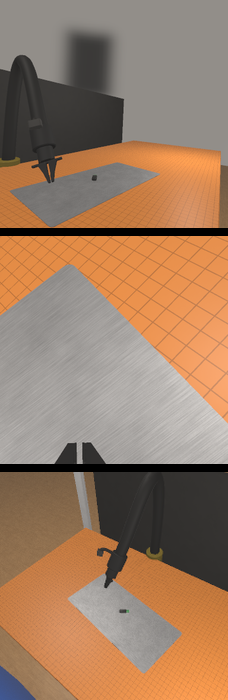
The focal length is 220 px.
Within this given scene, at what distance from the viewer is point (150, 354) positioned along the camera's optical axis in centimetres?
18.7

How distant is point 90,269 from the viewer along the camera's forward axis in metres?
0.230

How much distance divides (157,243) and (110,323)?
94 mm

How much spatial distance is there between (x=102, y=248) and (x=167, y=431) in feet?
0.609

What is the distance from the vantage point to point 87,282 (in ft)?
0.732

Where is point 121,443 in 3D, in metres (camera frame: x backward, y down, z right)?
(-0.166, 0.068, 0.005)

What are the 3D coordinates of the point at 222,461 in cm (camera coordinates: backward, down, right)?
(-15.4, 7.1, 6.8)

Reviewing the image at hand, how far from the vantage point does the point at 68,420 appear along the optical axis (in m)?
0.177

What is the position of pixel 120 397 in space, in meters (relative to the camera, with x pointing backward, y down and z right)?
(-0.178, 0.037, 0.005)

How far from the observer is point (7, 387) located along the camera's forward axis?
19.5cm

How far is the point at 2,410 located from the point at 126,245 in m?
0.200

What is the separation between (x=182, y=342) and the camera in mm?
187

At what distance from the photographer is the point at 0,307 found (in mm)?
232

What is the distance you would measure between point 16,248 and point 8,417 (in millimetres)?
201

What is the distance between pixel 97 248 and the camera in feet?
0.781

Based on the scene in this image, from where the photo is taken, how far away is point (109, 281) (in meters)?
0.220
